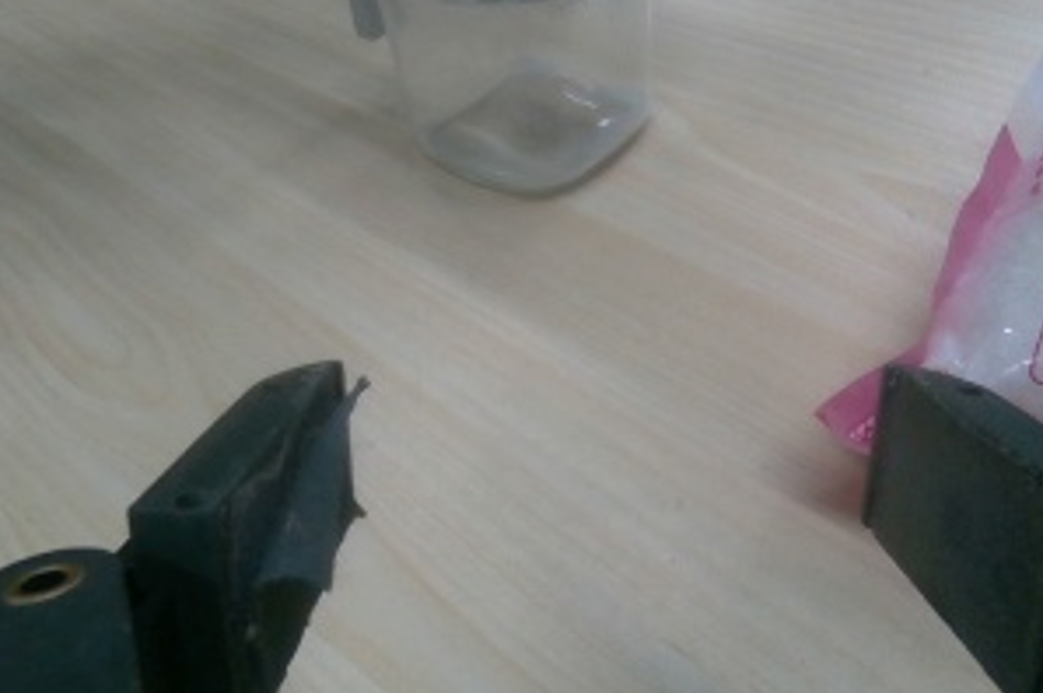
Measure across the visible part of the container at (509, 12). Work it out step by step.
Actual size ≈ 7.9 cm
Edges: (397, 63), (645, 63)
Size in pixels = 645 - 397 = 248 px
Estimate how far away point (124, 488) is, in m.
0.19
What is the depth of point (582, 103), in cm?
23.4
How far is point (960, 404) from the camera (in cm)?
8.4
